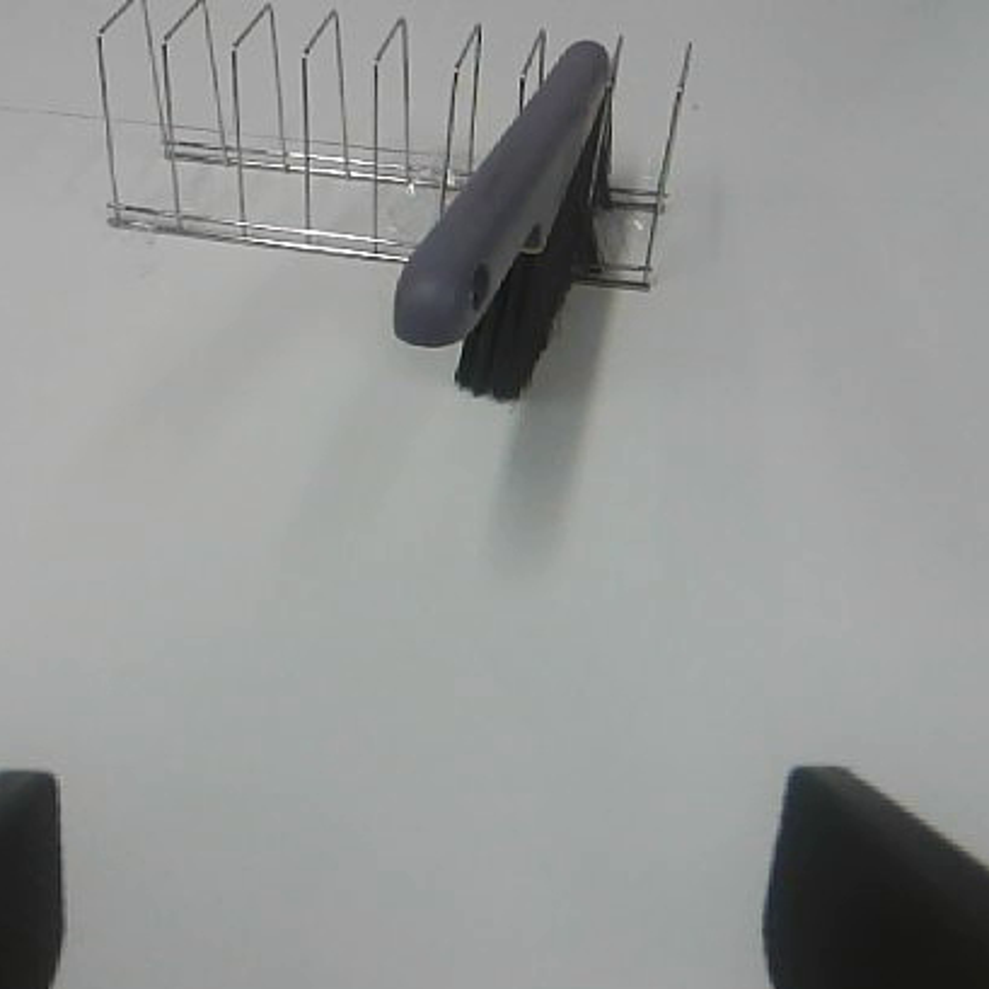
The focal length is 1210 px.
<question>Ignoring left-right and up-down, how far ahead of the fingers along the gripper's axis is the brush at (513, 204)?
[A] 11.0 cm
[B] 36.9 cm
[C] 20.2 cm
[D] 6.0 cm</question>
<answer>B</answer>
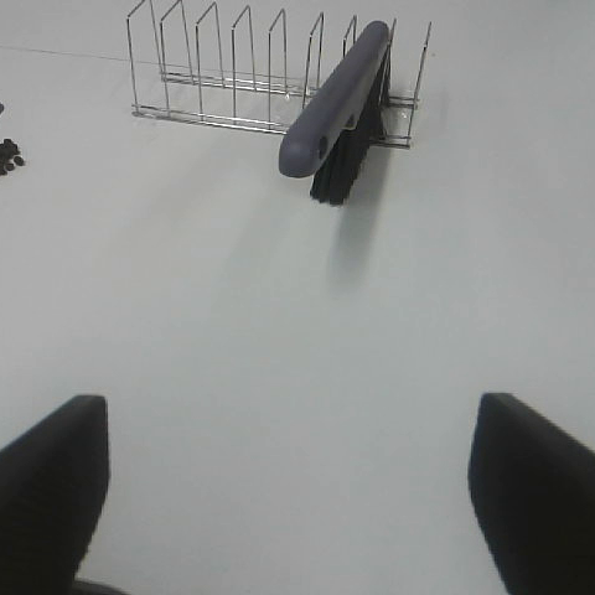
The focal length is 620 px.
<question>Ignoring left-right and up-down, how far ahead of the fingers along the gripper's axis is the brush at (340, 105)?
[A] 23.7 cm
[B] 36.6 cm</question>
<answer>B</answer>
